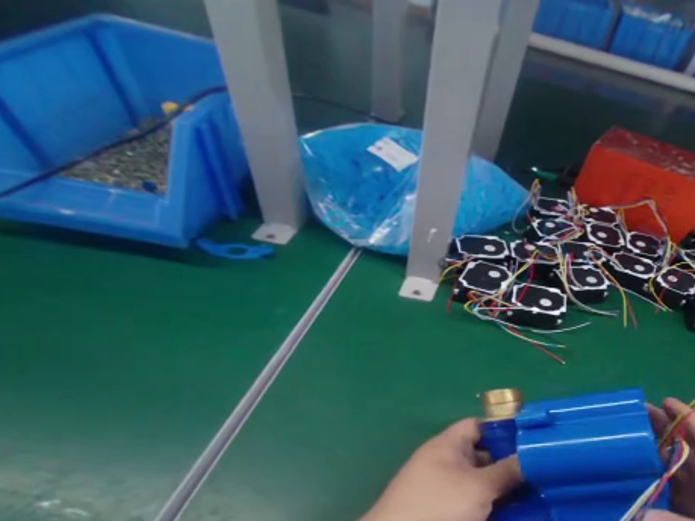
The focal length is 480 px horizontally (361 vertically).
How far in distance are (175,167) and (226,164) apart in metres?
0.067

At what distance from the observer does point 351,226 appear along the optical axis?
0.475 meters

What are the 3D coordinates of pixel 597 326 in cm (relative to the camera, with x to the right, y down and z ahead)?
(22.1, 7.3, 39.8)

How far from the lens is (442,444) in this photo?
229 millimetres

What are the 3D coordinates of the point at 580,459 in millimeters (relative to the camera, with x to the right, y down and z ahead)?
(90, 107, 165)

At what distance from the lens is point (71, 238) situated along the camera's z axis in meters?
0.508

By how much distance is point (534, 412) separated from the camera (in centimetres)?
19.0

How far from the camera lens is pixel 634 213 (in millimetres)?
510

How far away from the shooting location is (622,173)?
506mm

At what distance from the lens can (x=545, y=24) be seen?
150.75 inches

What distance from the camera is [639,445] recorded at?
6.02 inches

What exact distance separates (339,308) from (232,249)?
0.400 ft

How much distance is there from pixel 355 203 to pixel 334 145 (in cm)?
7.3

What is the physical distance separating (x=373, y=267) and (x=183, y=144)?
0.172 metres

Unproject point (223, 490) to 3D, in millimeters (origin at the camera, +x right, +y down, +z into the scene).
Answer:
(-74, 176, 288)

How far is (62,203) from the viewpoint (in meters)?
0.459
